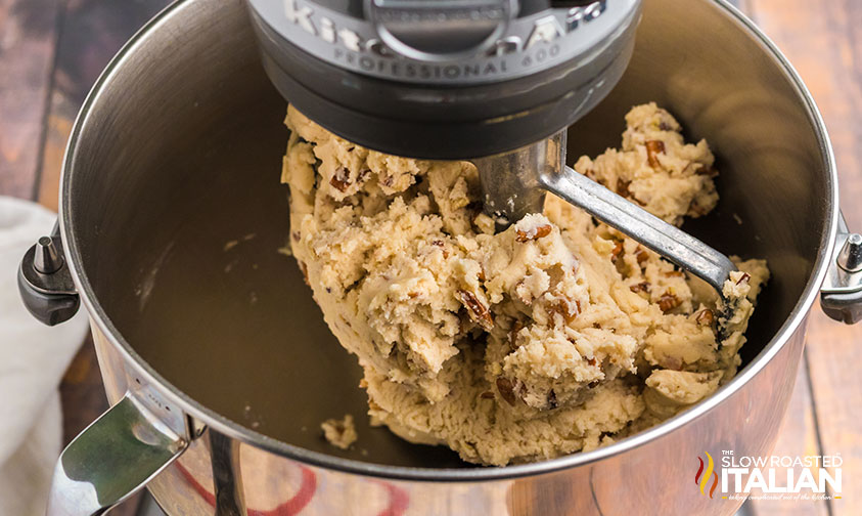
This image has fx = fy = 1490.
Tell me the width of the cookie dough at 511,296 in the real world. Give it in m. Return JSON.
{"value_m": 0.148}

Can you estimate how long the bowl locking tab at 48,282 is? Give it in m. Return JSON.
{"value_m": 0.028}

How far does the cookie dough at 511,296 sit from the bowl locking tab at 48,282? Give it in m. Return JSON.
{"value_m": 0.149}

